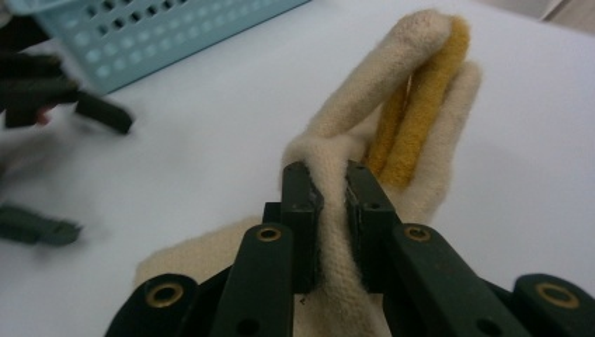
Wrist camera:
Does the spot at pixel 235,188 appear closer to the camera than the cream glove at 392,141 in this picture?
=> Nope.
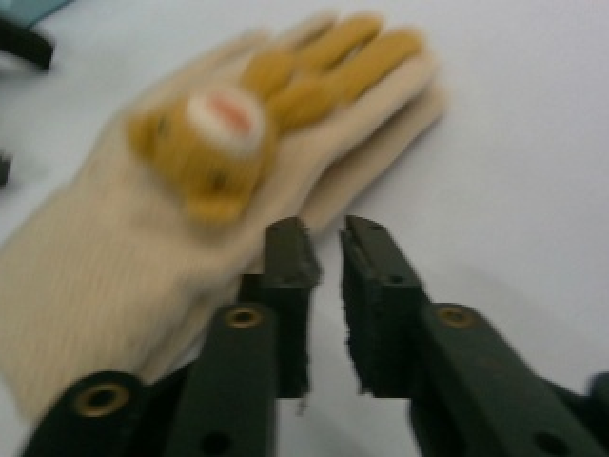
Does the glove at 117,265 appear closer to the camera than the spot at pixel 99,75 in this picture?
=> Yep.
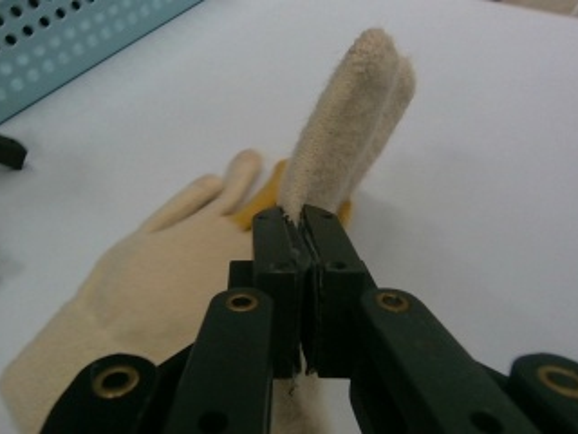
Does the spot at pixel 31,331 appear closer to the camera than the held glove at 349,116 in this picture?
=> Nope.
